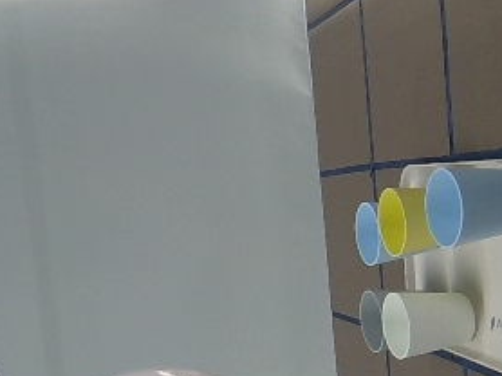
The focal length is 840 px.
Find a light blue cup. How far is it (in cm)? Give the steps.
Location: (472, 201)
Endpoints: (481, 167), (481, 239)
Size in pixels = 239 − 167 = 72 px
Actual size ≈ 6.8 cm
Depth = focal length × actual size ÷ size in pixels = 840 × 6.8 ÷ 72 = 79.3 cm
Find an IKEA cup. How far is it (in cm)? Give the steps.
Location: (425, 322)
Endpoints: (383, 325), (475, 325)
Size in pixels = 475 − 383 = 92 px
Actual size ≈ 9.9 cm
Depth = focal length × actual size ÷ size in pixels = 840 × 9.9 ÷ 92 = 90.4 cm
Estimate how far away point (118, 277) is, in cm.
222.3
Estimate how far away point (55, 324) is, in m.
2.241
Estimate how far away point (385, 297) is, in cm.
98.4
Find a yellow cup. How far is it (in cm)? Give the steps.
Location: (405, 228)
Endpoints: (397, 188), (412, 251)
Size in pixels = √((412 − 397)² + (251 − 188)²) = 65 px
Actual size ≈ 7.1 cm
Depth = focal length × actual size ÷ size in pixels = 840 × 7.1 ÷ 65 = 91.8 cm
